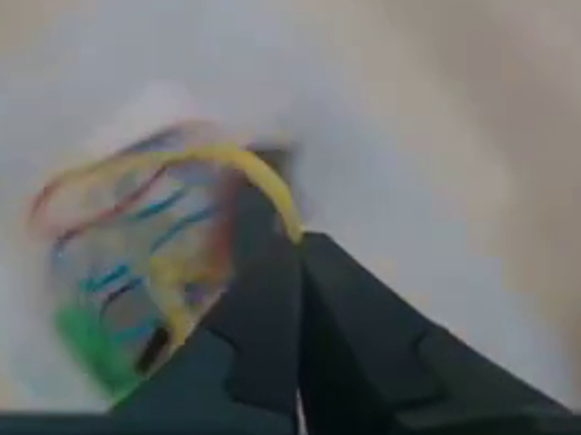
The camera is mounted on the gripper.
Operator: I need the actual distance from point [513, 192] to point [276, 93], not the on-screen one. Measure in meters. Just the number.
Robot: 0.11
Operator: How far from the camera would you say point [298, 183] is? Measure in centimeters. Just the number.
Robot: 30
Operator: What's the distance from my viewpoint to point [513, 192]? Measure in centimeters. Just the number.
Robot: 32
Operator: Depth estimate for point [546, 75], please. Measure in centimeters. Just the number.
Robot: 33
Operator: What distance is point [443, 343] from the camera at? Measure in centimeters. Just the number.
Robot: 8
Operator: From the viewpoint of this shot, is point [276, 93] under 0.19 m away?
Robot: no
